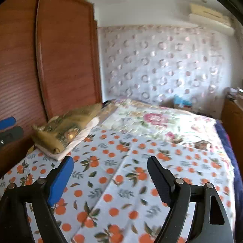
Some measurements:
- the wooden wardrobe @ (66,56) depth value (meters): 0.826
- deeper of pixel (120,73) and the orange-print sheet @ (130,168): pixel (120,73)
- pixel (180,112) vs pixel (146,76) closest: pixel (180,112)
